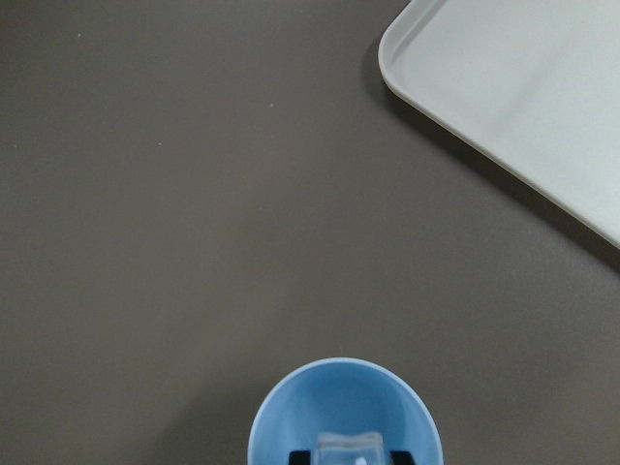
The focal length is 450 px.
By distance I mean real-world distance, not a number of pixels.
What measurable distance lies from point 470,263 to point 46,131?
0.296m

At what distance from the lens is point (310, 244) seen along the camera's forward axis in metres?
0.279

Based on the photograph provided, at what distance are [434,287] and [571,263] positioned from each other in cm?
8.1

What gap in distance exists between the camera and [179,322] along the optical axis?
27.6 cm

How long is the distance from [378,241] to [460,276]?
5.3 cm

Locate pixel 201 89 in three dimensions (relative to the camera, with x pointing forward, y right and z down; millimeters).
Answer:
(308, -76, -97)

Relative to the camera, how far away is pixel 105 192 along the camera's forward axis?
298 millimetres

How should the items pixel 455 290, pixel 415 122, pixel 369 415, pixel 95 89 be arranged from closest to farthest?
1. pixel 369 415
2. pixel 455 290
3. pixel 415 122
4. pixel 95 89

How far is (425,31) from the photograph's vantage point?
0.993 feet

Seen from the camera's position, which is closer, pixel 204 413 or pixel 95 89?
pixel 204 413

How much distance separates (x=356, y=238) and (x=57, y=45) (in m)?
0.260

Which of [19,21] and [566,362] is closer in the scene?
[566,362]

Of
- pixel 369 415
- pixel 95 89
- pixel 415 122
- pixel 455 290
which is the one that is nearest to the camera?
pixel 369 415

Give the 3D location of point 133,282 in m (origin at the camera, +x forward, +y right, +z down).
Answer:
(0.283, -0.112, 0.032)

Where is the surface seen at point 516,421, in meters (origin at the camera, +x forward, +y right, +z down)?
(0.249, 0.114, 0.106)

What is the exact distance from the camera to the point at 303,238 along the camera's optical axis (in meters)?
0.280

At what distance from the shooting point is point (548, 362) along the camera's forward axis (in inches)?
9.99

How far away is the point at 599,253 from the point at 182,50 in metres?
0.301

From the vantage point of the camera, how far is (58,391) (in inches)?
10.73

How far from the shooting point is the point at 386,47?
0.963 ft

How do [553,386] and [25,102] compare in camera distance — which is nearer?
[553,386]

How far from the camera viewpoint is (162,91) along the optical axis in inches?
12.22

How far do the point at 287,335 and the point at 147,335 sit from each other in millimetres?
86
